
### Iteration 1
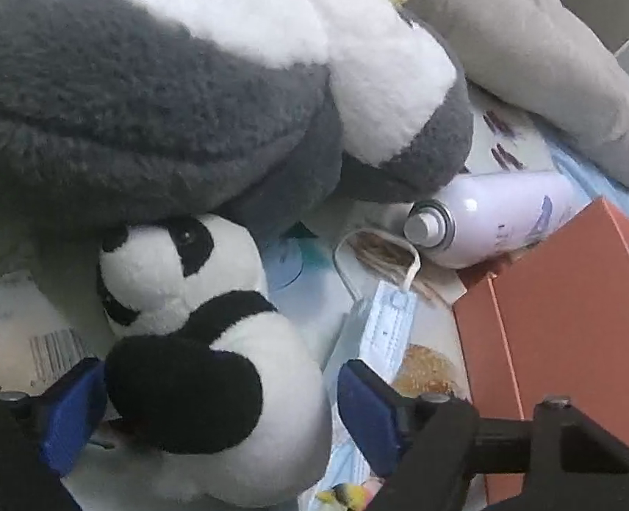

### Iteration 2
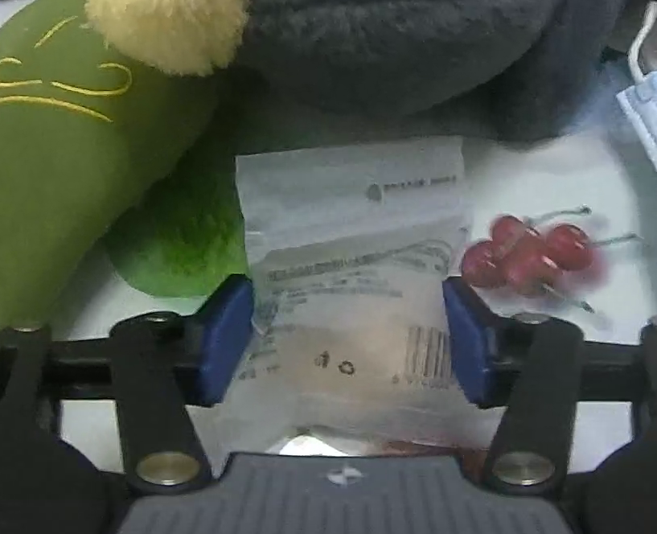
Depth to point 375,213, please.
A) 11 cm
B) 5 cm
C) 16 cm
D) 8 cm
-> C
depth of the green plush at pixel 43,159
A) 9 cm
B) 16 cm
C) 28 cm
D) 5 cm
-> B
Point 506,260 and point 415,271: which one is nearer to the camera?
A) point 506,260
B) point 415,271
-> B
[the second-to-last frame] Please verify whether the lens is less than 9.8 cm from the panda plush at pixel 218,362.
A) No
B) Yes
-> A
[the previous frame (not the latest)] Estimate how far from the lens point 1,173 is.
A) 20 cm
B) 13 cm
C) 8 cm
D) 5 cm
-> B
